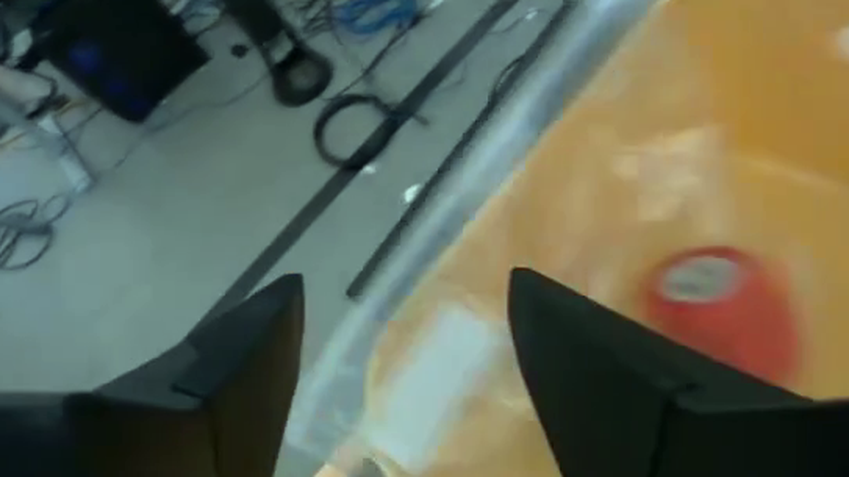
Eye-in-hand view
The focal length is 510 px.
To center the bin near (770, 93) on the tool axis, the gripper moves 22 cm right and 2 cm up.
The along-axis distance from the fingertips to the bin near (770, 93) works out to 19 cm.
